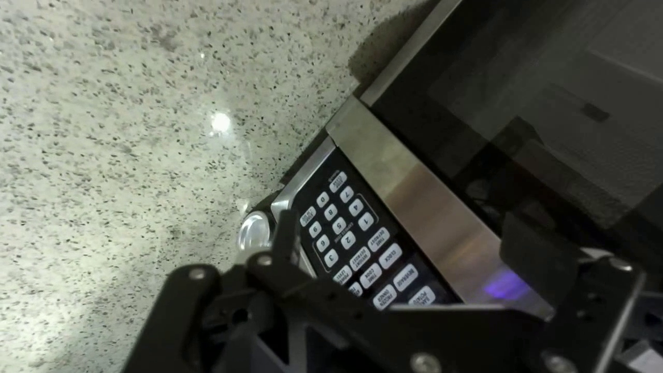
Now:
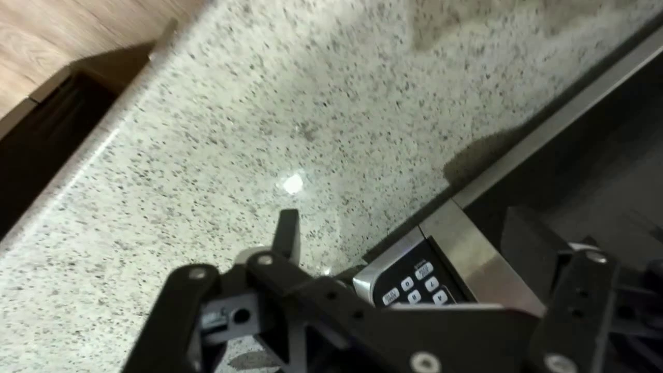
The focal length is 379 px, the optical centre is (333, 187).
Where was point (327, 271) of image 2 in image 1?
[245, 204]
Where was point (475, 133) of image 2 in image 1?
[377, 15]
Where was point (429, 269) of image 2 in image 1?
[342, 179]
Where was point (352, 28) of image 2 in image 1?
out of view
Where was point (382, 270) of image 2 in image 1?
[297, 190]
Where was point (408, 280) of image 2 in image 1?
[323, 195]
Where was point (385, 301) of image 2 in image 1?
[303, 222]
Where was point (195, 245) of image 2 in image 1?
[68, 203]
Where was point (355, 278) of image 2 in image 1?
[273, 204]
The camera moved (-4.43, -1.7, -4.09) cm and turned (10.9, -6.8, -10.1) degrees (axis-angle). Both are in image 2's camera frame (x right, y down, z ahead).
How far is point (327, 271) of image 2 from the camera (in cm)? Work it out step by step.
Match in image 1: (245, 204)
Lens distortion: small
Corrected for the turn = (245, 204) rotated by (-10.9, 6.8, 10.1) degrees = (282, 264)
Disparity in x = 282 - 327 = -45 px
Pixels from centre = 282 - 333 = -51 px
Depth = (focal length × move right - pixels from centre × move ahead) / disparity = (379 × (-4.43) - (-51) × (-4.09)) / (-45) = (-1678.97 - 208.59) / (-45) = -1887.56 / (-45) = 41.9 cm
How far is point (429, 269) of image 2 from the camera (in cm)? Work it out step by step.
Match in image 1: (342, 179)
Lens distortion: small
Corrected for the turn = (342, 179) rotated by (-10.9, 6.8, 10.1) degrees = (383, 258)
Disparity in x = 383 - 429 = -46 px
Pixels from centre = 383 - 333 = 50 px
Depth = (focal length × move right - pixels from centre × move ahead) / disparity = (379 × (-4.43) - 50 × (-4.09)) / (-46) = (-1678.97 - (-204.5)) / (-46) = -1474.47 / (-46) = 32.1 cm
